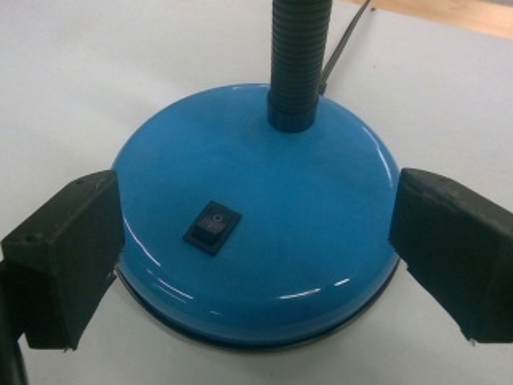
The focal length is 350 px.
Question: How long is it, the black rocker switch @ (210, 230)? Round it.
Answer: approximately 2 cm

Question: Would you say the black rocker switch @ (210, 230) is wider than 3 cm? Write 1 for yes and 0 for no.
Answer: 0

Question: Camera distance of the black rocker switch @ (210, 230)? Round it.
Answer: approximately 14 cm

